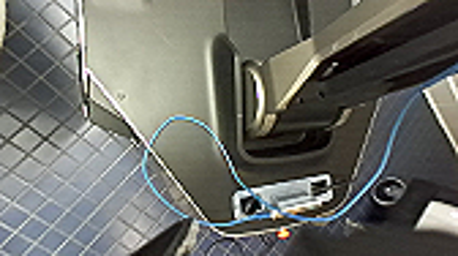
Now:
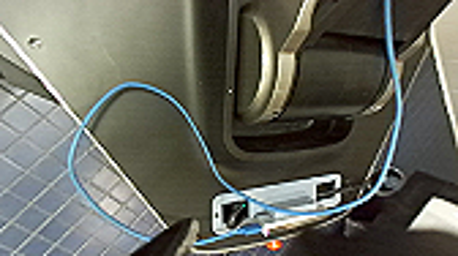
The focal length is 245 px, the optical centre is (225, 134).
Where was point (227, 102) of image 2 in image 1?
[238, 123]
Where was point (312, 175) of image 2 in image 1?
[306, 175]
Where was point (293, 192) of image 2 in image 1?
[292, 188]
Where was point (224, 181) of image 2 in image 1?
[240, 180]
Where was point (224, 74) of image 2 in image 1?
[234, 106]
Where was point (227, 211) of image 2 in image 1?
[243, 203]
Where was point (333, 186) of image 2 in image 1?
[325, 184]
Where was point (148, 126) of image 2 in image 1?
[187, 143]
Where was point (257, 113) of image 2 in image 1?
[258, 128]
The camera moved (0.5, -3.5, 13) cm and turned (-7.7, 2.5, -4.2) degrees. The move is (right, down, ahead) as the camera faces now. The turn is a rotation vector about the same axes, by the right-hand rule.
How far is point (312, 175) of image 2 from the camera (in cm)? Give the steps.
In image 1: (306, 175)
Lens distortion: small
Without the rotation = (306, 175) rotated by (7.7, -2.5, 4.2) degrees = (291, 147)
Disparity in y = 147 - 175 = -28 px
Pixels from centre = 147 - 134 = 13 px
Depth = (focal length · move down - pixels from centre · move ahead) / disparity = (245 · (-3.5) - 13 · 13) / (-28) = (-857.5 - 169) / (-28) = -1026.5 / (-28) = 36.7 cm
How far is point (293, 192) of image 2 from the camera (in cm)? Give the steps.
In image 1: (292, 188)
Lens distortion: small
Without the rotation = (292, 188) rotated by (7.7, -2.5, 4.2) degrees = (277, 158)
Disparity in y = 158 - 192 = -34 px
Pixels from centre = 158 - 134 = 24 px
Depth = (focal length · move down - pixels from centre · move ahead) / disparity = (245 · (-3.5) - 24 · 13) / (-34) = (-857.5 - 312) / (-34) = -1169.5 / (-34) = 34.4 cm
